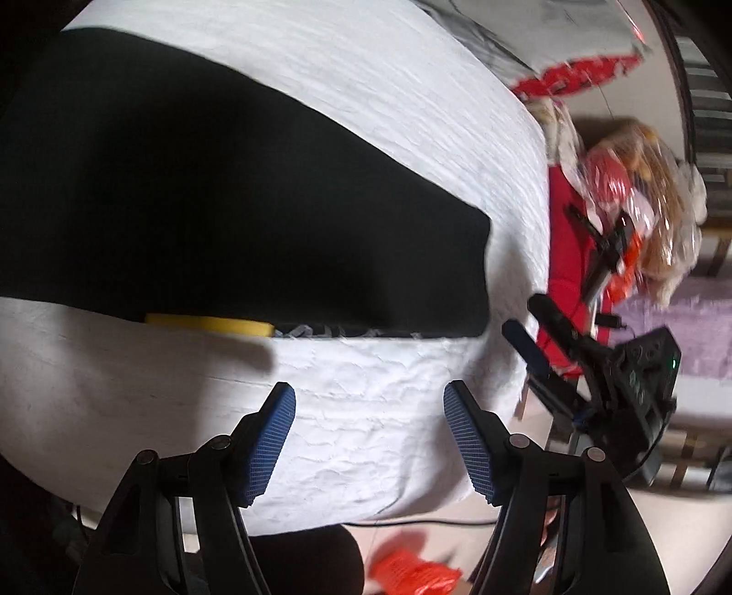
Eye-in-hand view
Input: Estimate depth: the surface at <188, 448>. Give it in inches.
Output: approx. 4.4 inches
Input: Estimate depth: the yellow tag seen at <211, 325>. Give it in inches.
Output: approx. 4.5 inches
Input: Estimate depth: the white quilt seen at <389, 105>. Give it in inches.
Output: approx. 7.0 inches
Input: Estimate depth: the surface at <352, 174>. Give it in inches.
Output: approx. 6.0 inches
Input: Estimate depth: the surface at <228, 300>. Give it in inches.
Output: approx. 4.6 inches
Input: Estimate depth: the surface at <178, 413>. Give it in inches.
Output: approx. 4.3 inches
